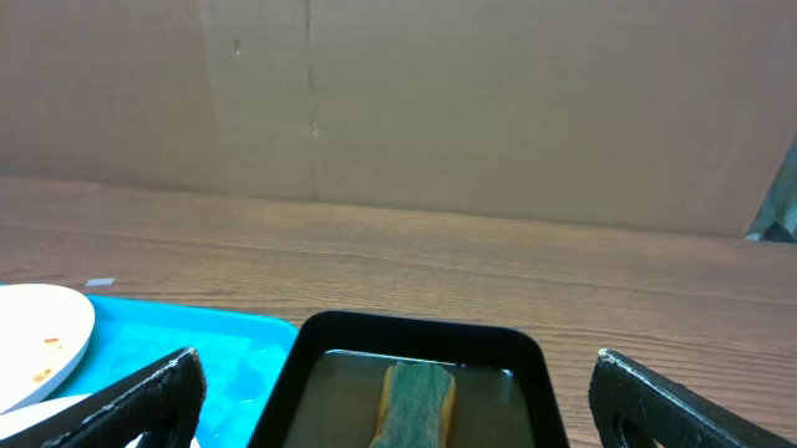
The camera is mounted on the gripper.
> Which is nearer to the fingertips of the gripper, the smeared white plate at x=45, y=310 or the turquoise tray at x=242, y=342?
The turquoise tray.
